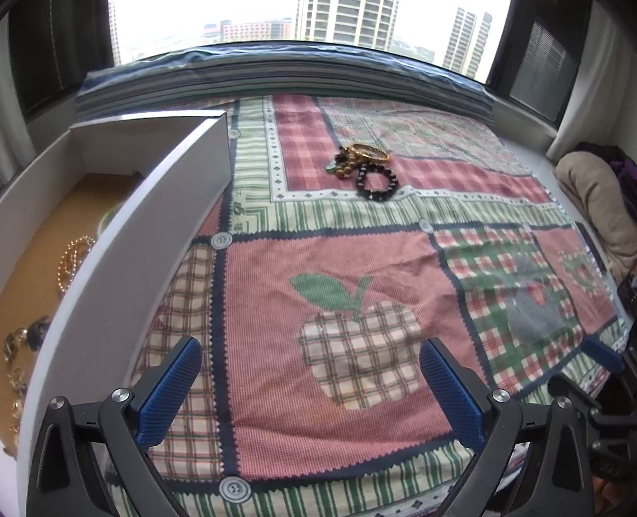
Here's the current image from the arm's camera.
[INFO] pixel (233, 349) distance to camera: 20.1 centimetres.
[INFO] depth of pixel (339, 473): 14.5 centimetres.
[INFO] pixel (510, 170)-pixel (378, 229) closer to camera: Pixel (378, 229).
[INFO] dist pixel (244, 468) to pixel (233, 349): 9.9 centimetres.
